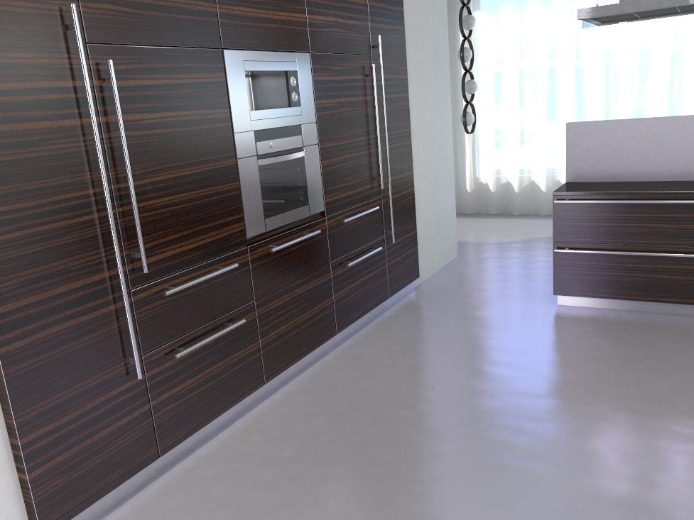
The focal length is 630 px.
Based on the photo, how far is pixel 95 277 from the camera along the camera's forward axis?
2.51 meters

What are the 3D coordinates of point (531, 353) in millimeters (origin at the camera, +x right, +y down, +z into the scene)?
(1136, 577, 3878)

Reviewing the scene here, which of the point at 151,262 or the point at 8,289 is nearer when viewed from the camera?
the point at 8,289

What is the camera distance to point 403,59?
489 cm

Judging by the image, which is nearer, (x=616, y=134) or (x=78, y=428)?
(x=78, y=428)

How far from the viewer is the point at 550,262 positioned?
581 cm

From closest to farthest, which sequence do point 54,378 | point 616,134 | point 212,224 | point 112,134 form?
point 54,378 < point 112,134 < point 212,224 < point 616,134

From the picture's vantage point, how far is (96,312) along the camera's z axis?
8.27 ft

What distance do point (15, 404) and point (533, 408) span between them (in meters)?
2.36

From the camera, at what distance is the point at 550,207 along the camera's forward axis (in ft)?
25.8

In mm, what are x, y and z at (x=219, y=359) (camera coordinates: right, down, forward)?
(-646, 503, 3179)

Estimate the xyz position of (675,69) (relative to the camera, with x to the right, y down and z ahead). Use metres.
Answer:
(3.55, -2.06, 6.84)

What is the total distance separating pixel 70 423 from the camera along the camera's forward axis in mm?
2441

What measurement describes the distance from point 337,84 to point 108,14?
179 cm

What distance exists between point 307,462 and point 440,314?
207 cm

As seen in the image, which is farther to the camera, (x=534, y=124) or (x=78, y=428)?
(x=534, y=124)

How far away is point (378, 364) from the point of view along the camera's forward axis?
12.9 ft

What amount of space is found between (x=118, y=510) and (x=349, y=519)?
998 millimetres

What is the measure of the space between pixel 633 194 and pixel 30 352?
12.1 ft

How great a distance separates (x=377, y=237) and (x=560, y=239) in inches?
51.5

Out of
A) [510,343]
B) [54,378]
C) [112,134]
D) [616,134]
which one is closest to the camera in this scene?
[54,378]

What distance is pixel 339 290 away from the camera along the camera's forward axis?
4198 mm

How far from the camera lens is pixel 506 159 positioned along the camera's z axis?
800cm
